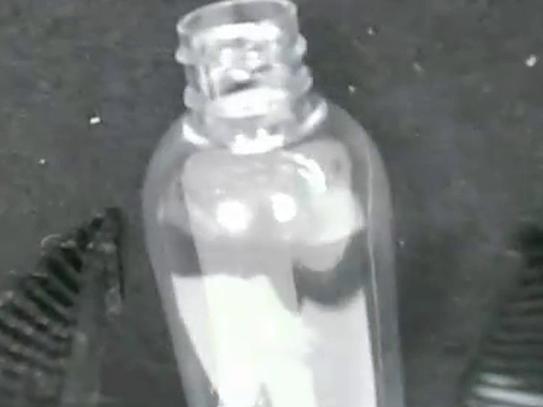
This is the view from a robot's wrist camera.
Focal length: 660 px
By my estimate, the spot at (496,44) is 12.4 cm from the camera.
By my estimate, the spot at (439,295) is 15.3 cm from the camera.
The real-world distance between the spot at (496,192) and the spot at (404,382) is approximately 5.1 cm.
In this image, the depth of the spot at (496,192) is roughly 14.0 cm.
The distance between the lens and the spot at (404,382) is 16.3 cm.
The Euclidean distance from the spot at (448,62) to the spot at (138,71) measures 5.7 cm.
The distance from the camera to the spot at (448,62) is 12.5 cm.
